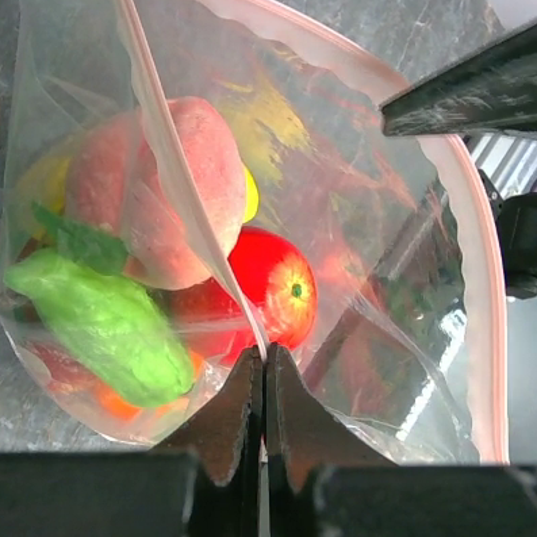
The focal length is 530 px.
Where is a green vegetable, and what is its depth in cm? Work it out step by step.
Position in the image: (106, 318)
Endpoints: (38, 251), (181, 394)
Span in the image = sqrt((181 - 38)^2 + (394 - 251)^2) = 202 px
Actual span ≈ 9.1 cm
Depth = focal length * actual span / span in the image = 530 * 9.1 / 202 = 23.9 cm
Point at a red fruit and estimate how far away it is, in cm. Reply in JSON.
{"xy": [273, 273], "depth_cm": 27.0}
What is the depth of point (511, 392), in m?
0.636
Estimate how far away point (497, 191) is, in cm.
60.7
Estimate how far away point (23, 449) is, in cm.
37.6
